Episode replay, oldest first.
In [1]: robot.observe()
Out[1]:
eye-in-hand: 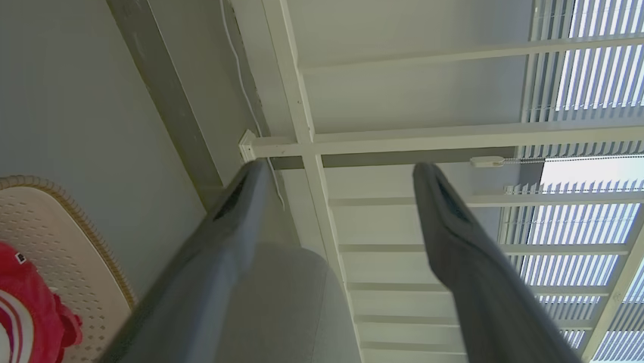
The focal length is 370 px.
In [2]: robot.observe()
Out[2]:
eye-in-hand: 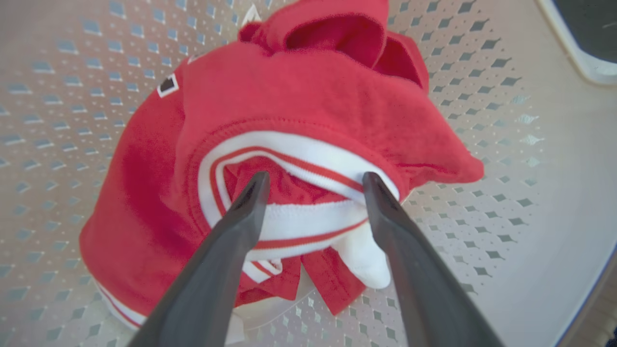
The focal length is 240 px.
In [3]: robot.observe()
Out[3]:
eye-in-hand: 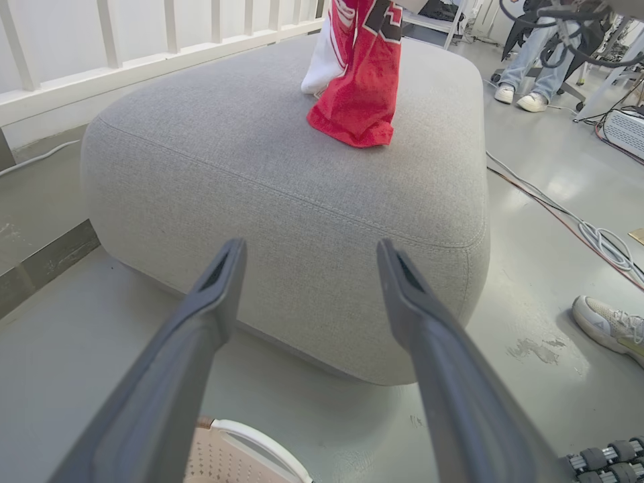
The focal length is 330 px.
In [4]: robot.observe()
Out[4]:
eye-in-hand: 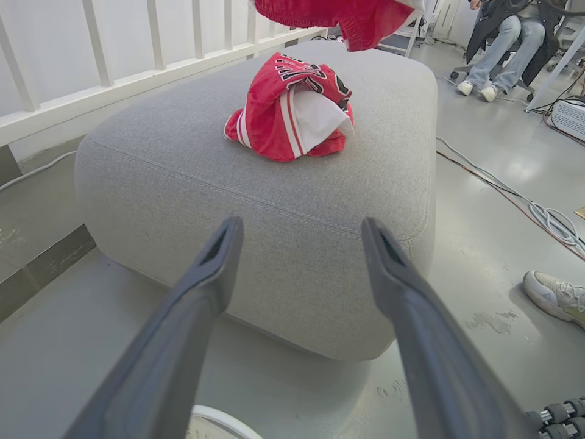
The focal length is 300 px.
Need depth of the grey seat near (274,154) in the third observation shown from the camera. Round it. 36 cm
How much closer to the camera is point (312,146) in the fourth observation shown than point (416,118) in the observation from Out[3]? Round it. 10 cm
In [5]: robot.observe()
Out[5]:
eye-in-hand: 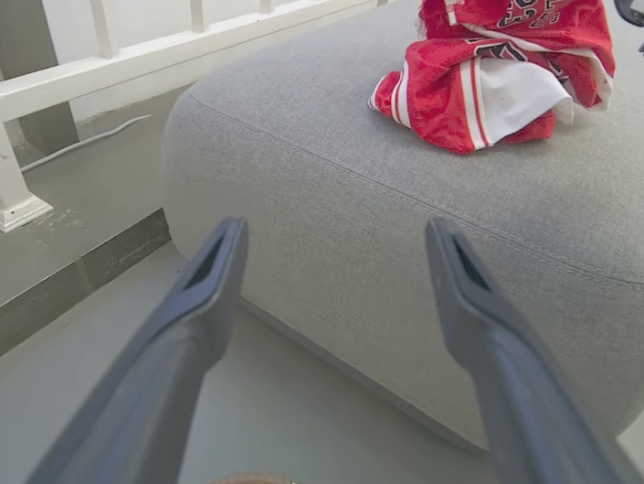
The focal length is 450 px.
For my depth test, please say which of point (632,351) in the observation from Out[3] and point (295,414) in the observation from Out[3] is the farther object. point (632,351) in the observation from Out[3]
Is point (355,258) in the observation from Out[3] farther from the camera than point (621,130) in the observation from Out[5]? no
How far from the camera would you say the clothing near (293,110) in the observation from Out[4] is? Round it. 36 cm
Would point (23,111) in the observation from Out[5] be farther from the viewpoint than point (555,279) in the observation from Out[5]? yes
